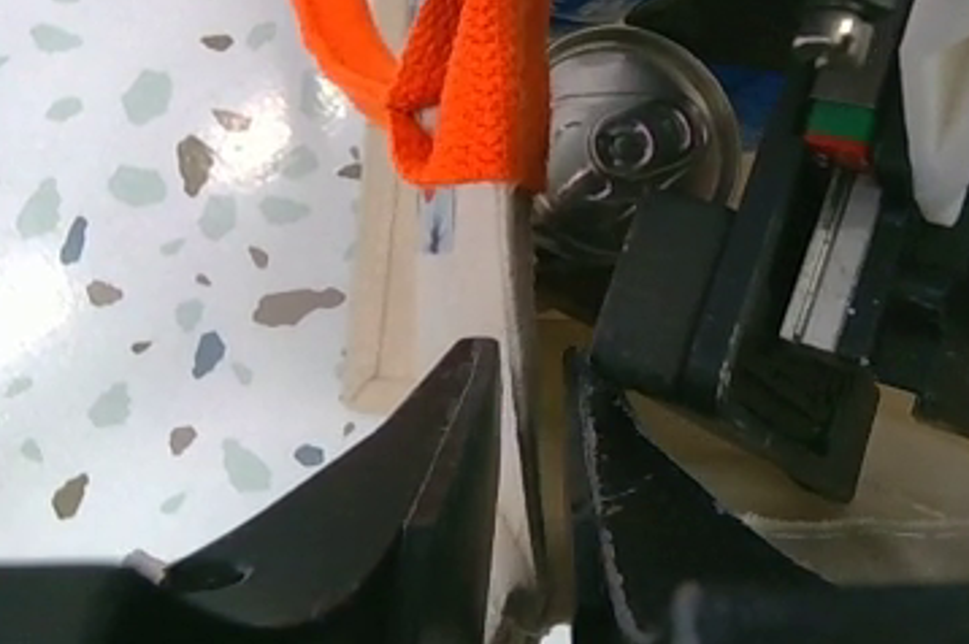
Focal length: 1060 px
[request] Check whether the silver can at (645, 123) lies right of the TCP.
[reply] Yes.
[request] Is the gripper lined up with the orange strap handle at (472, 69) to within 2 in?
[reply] Yes.
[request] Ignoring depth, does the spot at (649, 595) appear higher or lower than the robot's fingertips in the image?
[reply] Lower.
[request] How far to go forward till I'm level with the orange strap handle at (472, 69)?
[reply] ~2.4 cm.
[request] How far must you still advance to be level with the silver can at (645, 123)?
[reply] ~8.2 cm.
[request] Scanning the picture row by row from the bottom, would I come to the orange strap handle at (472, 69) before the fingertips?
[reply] No.
